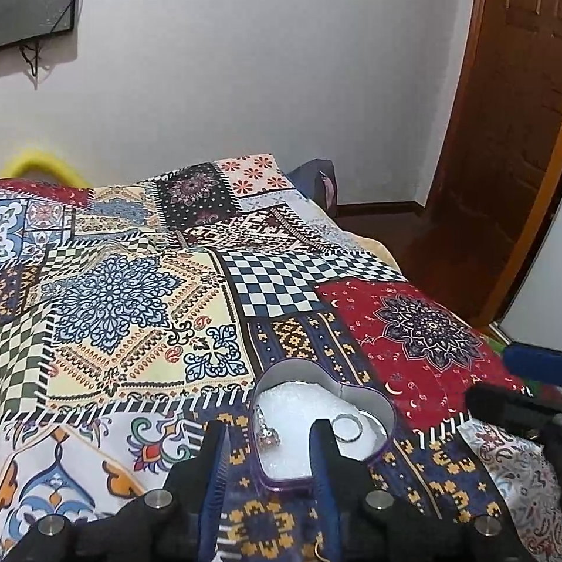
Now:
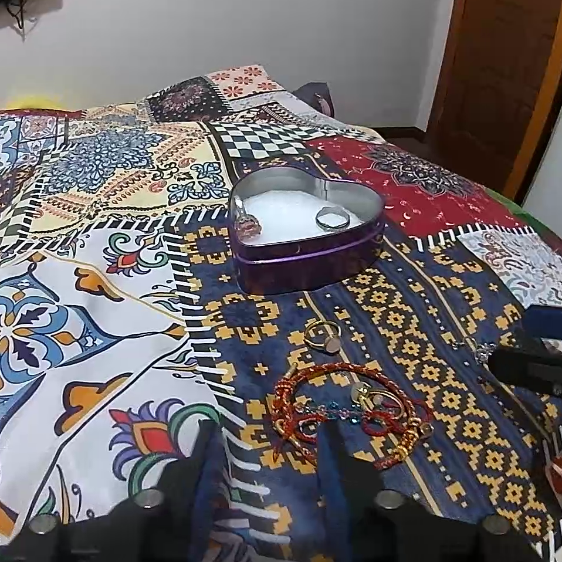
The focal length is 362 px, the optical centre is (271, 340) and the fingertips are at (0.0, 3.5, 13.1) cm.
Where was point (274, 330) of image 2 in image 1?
[290, 542]
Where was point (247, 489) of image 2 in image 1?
out of view
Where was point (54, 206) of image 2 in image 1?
[68, 361]
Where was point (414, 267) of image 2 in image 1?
[414, 472]
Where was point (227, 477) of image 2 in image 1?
out of view
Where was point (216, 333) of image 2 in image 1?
[241, 549]
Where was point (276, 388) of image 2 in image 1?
out of view
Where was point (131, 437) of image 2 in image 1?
out of view
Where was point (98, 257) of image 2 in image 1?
[124, 451]
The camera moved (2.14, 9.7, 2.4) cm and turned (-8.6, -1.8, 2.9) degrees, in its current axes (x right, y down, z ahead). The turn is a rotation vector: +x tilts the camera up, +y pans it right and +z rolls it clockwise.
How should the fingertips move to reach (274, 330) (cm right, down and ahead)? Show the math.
Match in image 1: (290, 542)
Lens distortion: too large to triangulate
Estimated depth ≈ 18.7 cm
Right of the camera = (x − centre x) × depth ÷ focal length = (274 − 271) × 18.7 ÷ 362 = 0.2 cm
Down from the camera = (y − centre y) × depth ÷ focal length = (330 − 340) × 18.7 ÷ 362 = -0.5 cm
From the fingertips = (right, down, depth) − fingertips = (0.2, -0.5, 18.7) − (0.0, 3.5, 13.1) = (0.2, -4.0, 5.6) cm
Between the fingers? no
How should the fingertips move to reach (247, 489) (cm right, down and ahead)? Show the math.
Match in image 1: out of view, so can't triangulate
Estimated depth ≈ 12.1 cm
Right of the camera ≈ -0.8 cm
Down from the camera ≈ 5.3 cm
From the fingertips = (right, down, depth) − fingertips = (-0.8, 5.3, 12.1) − (0.0, 3.5, 13.1) = (-0.8, 1.8, -1.0) cm
Between the fingers? maybe
